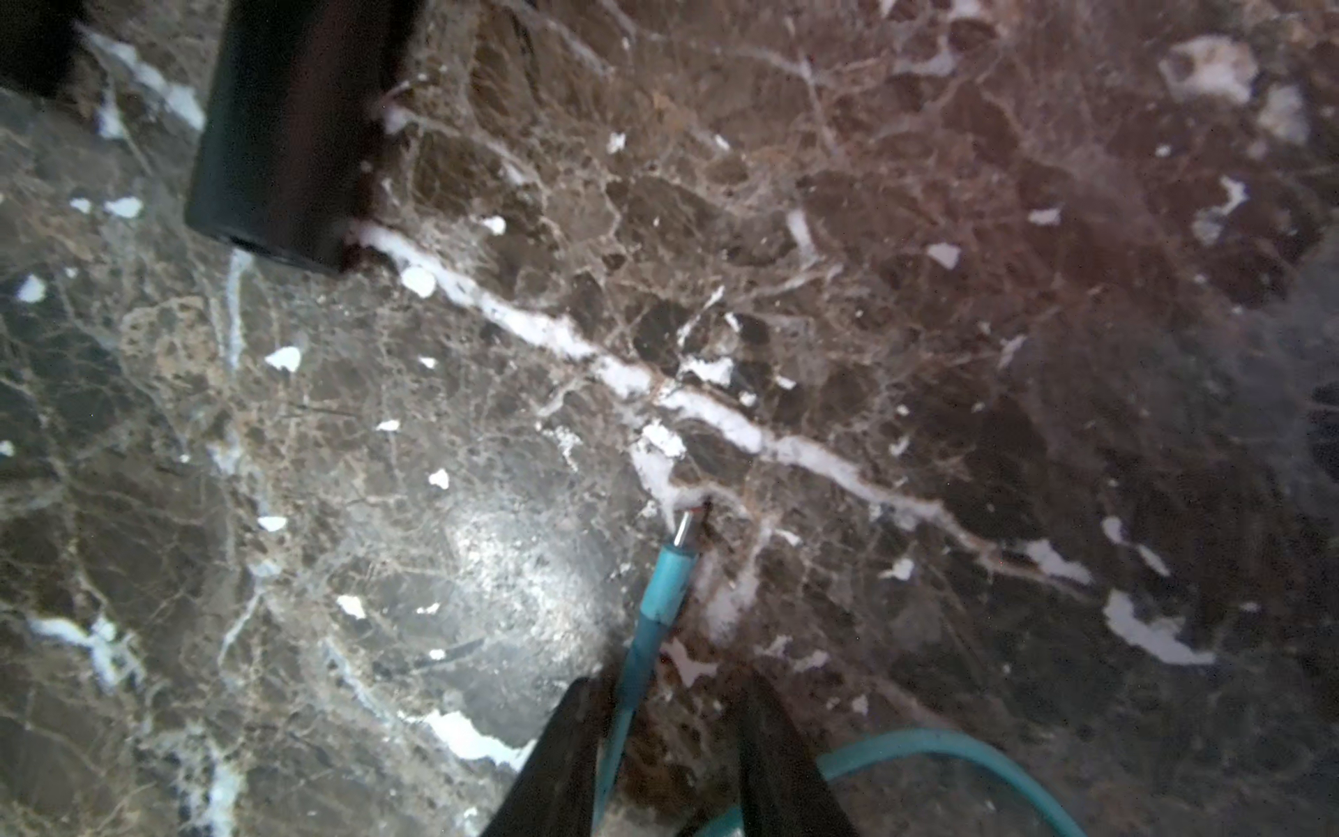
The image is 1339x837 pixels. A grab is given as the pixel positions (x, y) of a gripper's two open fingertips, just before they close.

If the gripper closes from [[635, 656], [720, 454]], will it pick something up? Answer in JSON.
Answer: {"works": false, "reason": "slips"}

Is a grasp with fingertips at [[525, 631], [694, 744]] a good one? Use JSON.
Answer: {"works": false, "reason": "misses"}

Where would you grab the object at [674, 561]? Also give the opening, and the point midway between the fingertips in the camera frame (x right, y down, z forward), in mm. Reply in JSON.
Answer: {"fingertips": [[610, 531], [729, 610]], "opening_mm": 29, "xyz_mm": [1, 27, 97]}

